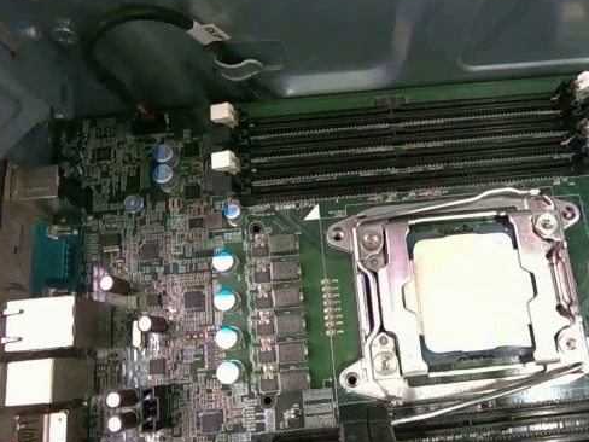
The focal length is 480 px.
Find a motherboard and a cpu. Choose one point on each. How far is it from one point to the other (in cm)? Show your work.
Motherboard: at (168, 343), depth ≈ 18.2 cm
Cpu: at (472, 294), depth ≈ 17.8 cm
Offset across the image ≈ 11.6 cm
Depth offset = 18.2 − 17.8 = 0.4 cm
Distance = √(offset across the image² + depth offset²) = √(11.6² + 0.4²) = 11.6 cm
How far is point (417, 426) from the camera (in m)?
0.173
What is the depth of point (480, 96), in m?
0.205
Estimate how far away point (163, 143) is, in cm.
20.1
